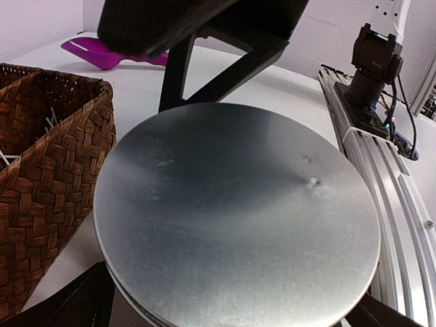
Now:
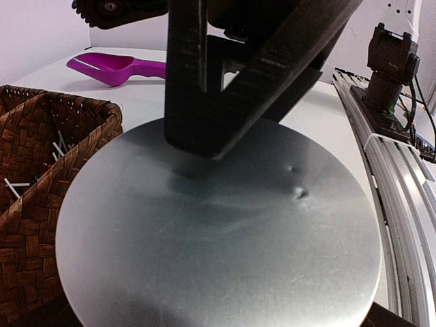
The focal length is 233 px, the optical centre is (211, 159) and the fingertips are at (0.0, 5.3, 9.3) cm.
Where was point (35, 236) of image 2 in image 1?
[28, 194]
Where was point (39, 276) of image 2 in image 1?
[29, 235]
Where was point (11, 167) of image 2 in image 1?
[5, 139]
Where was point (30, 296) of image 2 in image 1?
[19, 253]
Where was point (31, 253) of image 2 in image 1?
[24, 210]
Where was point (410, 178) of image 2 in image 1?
[385, 171]
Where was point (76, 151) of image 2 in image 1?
[71, 120]
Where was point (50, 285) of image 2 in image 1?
[38, 244]
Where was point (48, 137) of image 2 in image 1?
[41, 113]
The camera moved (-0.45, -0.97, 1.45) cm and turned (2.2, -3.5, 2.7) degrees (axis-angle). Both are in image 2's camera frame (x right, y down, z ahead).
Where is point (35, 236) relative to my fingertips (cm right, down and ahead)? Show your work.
Same point in image 1: (28, 194)
Lens distortion: too large to triangulate
Depth by eye ≈ 8.0 cm
Right of the camera ≈ -8.0 cm
Down from the camera ≈ 3.5 cm
Offset = (right, down, depth) − fingertips = (-8.0, 3.5, 8.0) − (0.0, 5.3, 9.3) = (-8.0, -1.8, -1.3) cm
Between the fingers? no
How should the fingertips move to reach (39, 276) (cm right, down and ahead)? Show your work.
Same point in image 1: (29, 235)
Lens distortion: too large to triangulate
Depth by eye ≈ 8.3 cm
Right of the camera ≈ -8.5 cm
Down from the camera ≈ 5.8 cm
Offset = (right, down, depth) − fingertips = (-8.5, 5.8, 8.3) − (0.0, 5.3, 9.3) = (-8.5, 0.5, -1.0) cm
Between the fingers? no
